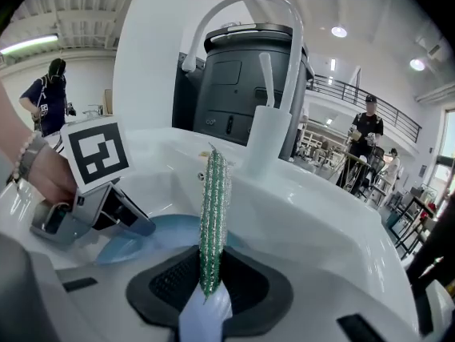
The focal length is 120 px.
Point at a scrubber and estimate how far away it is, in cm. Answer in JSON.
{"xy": [213, 221], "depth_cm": 9.9}
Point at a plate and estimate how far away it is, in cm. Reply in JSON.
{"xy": [176, 233], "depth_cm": 22.4}
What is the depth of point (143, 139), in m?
0.37
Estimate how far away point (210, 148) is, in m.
0.33
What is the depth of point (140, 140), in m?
0.36
